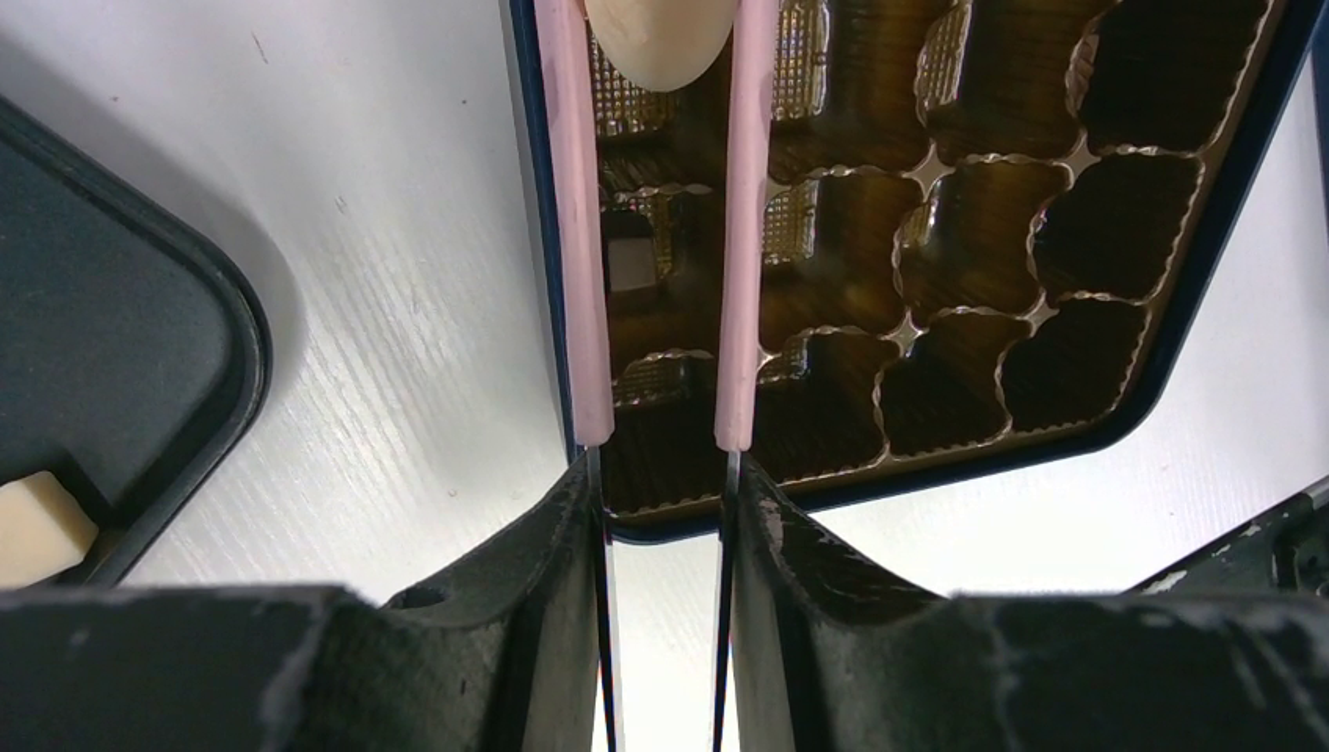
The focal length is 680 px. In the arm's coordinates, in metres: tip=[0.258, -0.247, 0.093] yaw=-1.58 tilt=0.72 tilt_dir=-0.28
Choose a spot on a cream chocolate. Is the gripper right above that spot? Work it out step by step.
Cream chocolate: at (659, 49)
Spot straight below the gripper: (625, 408)
Gap right in the picture ≈ -0.004 m
Gap up in the picture ≈ 0.081 m
Picture right, in the arm's axes = (cos(yaw), sin(yaw)) = (cos(-1.58), sin(-1.58)) = (-0.009, -1.000)
Picture up, in the arm's axes = (-sin(yaw), cos(yaw)) = (1.000, -0.009)
Move = gap right × picture right + gap up × picture up = -0.004 × (-0.009, -1.000) + 0.081 × (1.000, -0.009) = (0.081, 0.003) m
New position = tip + move = (0.258, -0.247) + (0.081, 0.003) = (0.339, -0.244) m
Distance to move = √(0.081² + 0.003²) = 0.081 m
Lined up (within 0.02 m)? 0.081 ≥ 0.02, so no
